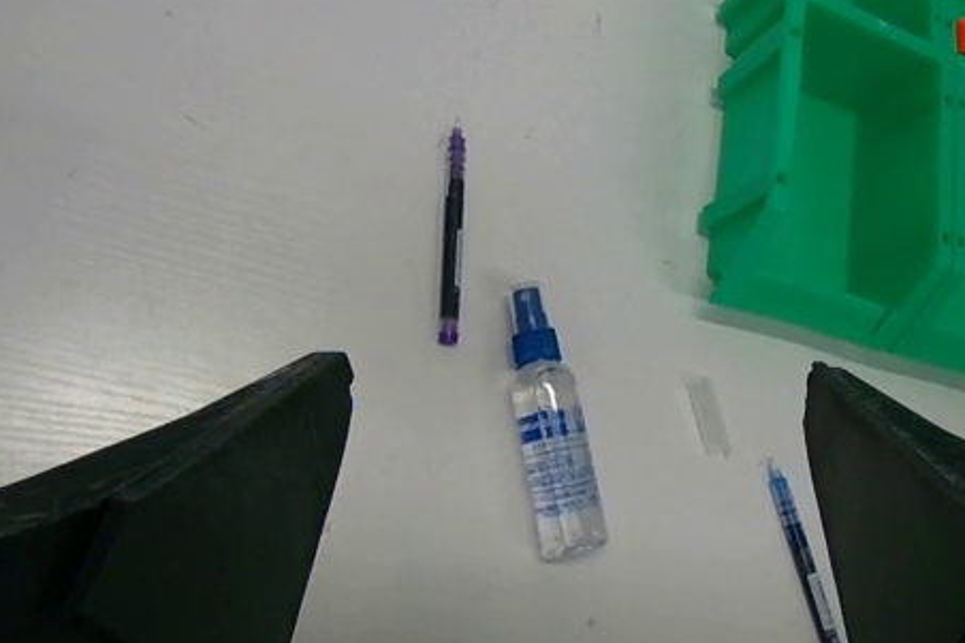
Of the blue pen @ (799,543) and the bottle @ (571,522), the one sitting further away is the blue pen.
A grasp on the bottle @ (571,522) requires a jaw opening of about thirty-one millimetres.
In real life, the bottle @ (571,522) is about one hundred thirty-one millimetres long.
